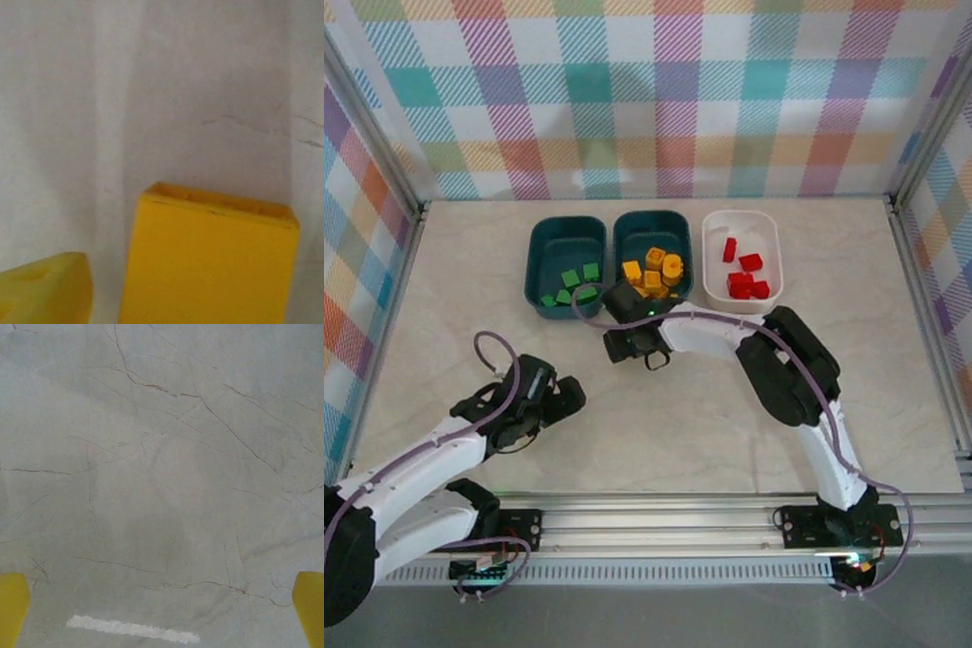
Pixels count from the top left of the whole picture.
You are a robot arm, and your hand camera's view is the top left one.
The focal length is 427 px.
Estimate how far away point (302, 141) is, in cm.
9.5
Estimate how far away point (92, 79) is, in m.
0.10
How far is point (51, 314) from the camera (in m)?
0.07
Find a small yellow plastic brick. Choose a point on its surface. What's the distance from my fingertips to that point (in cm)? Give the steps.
Where the fingertips would meet: pixel (216, 273), depth ~ 9.3 cm
Small yellow plastic brick: pixel (207, 285), depth ~ 8.0 cm
Forward = object depth - fingertip depth = 8.0 - 9.3 = -1.3 cm
Right of the fingertips ~ -0.2 cm
Down from the fingertips ~ -0.3 cm
Straight-line distance = sqrt(forward**2 + right**2 + down**2) = sqrt((-1.3)**2 + (-0.2)**2 + (-0.3)**2) = 1.3 cm
